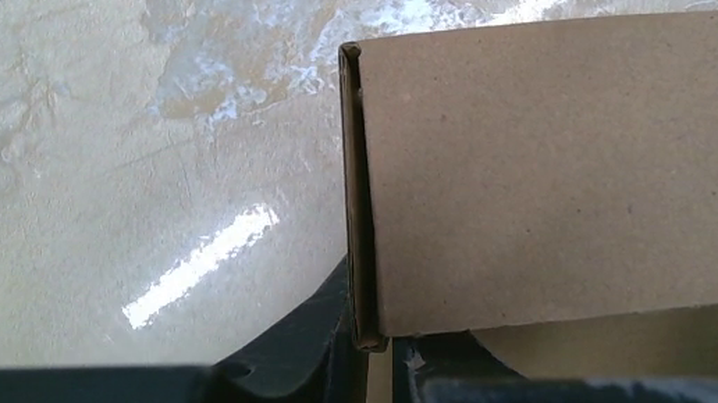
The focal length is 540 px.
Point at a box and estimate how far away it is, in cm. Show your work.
Pixel: (608, 166)
Endpoints: (588, 20), (615, 313)
Size in pixels = √((615 − 588)² + (313 − 20)²) = 294 px
Actual size ≈ 4.8 cm
Distance from the camera = focal length × actual size ÷ size in pixels = 540 × 4.8 ÷ 294 = 8.8 cm
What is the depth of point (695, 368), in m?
0.18
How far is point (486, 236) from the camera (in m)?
0.09
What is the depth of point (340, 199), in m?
0.18
